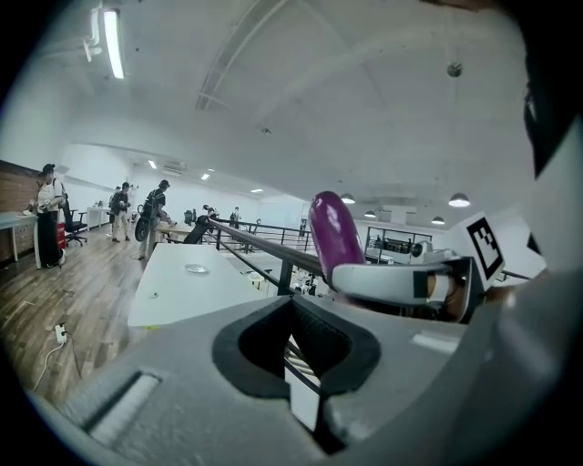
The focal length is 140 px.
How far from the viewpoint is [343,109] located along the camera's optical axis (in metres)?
1.998

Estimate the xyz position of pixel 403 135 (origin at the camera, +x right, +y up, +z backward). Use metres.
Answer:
(2.441, 2.105, -2.133)

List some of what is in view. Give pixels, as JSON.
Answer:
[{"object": "eggplant", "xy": [335, 237]}]

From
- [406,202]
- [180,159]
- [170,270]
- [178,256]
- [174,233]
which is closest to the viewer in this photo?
[170,270]

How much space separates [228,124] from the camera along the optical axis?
2.533 meters

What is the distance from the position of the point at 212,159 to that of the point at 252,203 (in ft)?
15.148

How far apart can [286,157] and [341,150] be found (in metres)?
1.554

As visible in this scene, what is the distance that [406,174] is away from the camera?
133.80 inches

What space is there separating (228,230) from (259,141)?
9.440 ft

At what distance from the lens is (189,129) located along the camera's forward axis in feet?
6.787

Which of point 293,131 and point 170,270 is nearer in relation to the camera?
point 170,270

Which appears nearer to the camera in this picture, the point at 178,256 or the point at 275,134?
the point at 178,256

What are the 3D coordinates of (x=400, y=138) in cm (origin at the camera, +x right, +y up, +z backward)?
(245.3, 208.7, -225.5)

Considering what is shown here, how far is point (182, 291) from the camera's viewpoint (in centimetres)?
51.9

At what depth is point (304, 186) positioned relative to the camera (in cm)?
470.1

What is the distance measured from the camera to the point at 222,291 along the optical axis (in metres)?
0.621

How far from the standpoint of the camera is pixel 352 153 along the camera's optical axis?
323.4cm

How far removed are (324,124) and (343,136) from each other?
1.908 ft
